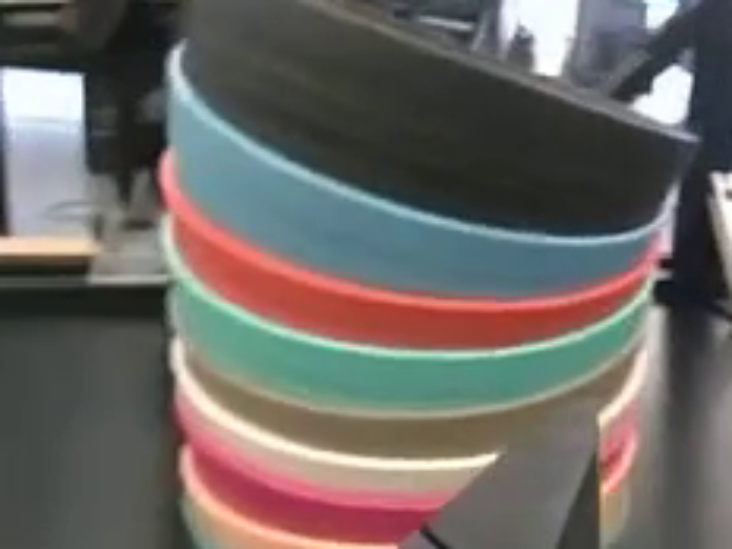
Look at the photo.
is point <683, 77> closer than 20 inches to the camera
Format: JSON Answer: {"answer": false}
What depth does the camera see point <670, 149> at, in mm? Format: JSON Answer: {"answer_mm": 271}
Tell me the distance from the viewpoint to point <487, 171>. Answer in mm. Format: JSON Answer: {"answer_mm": 255}
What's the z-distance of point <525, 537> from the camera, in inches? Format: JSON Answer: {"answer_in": 2.9}
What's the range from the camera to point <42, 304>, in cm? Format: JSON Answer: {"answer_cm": 71.9}
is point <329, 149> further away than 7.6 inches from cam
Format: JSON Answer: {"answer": true}
